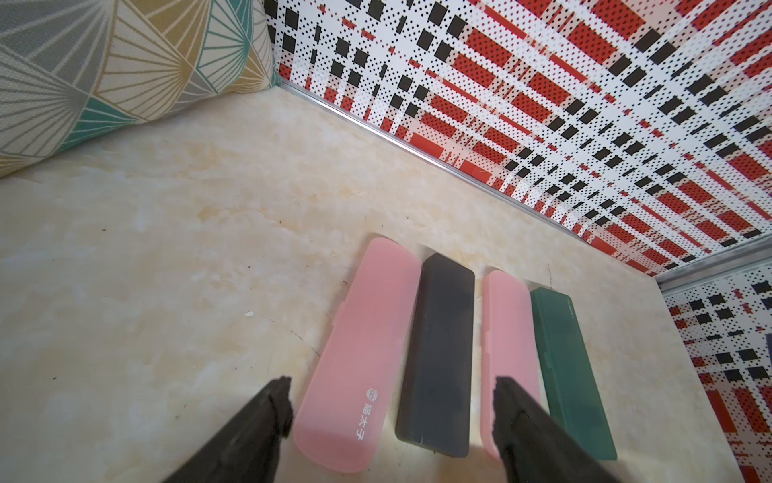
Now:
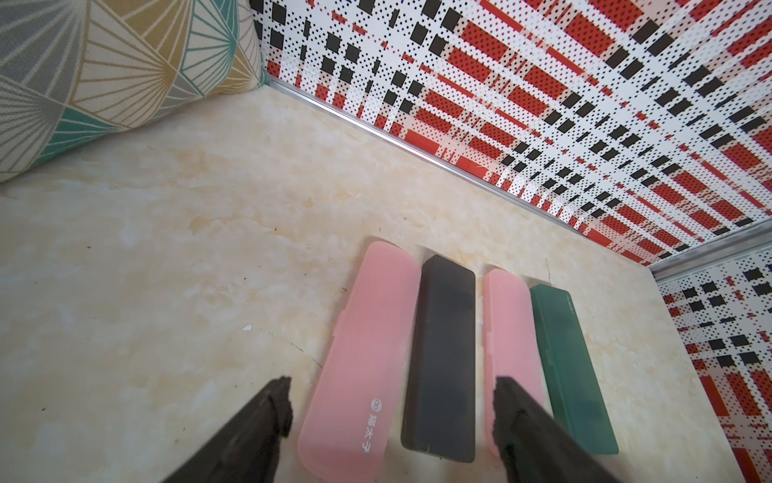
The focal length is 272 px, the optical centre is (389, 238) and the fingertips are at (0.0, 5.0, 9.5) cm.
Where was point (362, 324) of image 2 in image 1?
[361, 316]
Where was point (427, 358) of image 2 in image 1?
[424, 352]
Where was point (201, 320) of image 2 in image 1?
[206, 304]
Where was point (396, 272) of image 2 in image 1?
[396, 269]
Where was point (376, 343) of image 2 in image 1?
[373, 335]
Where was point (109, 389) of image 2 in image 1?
[116, 364]
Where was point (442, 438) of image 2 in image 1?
[436, 433]
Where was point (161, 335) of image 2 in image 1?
[167, 316]
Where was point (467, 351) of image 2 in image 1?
[465, 349]
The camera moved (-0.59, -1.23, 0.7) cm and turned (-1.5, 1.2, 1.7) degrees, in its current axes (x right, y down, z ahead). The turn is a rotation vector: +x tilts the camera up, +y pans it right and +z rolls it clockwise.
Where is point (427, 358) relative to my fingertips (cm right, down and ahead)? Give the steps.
Match in image 1: (424, 352)
Lens distortion: small, but non-square pixels can throw off triangulation
Depth by eye ≈ 27.8 cm
Right of the camera ≈ 3.9 cm
Down from the camera ≈ 11.5 cm
From the fingertips = (right, down, depth) - fingertips = (3.9, 11.5, 27.8) - (0.0, 5.0, 9.5) = (3.9, 6.5, 18.3) cm
Between the fingers? no
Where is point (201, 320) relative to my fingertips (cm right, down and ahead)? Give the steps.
Match in image 1: (206, 304)
Lens distortion: small
With the camera's turn undone = (206, 304) rotated by (1.5, -1.2, -1.7) degrees = (201, 303)
Shift in y = 303 - 320 = -17 px
Pixels from centre = 303 - 238 = 65 px
Depth = (focal length × move down - pixels from centre × move ahead) / shift = (272 × (-1.23) - 65 × 0.7) / (-17) = (-334.56 - 45.5) / (-17) = -380.06 / (-17) = 22.4 cm
Right of the camera ≈ -15.6 cm
Down from the camera ≈ 6.4 cm
From the fingertips = (right, down, depth) - fingertips = (-15.6, 6.4, 22.4) - (0.0, 5.0, 9.5) = (-15.6, 1.4, 12.9) cm
Between the fingers? no
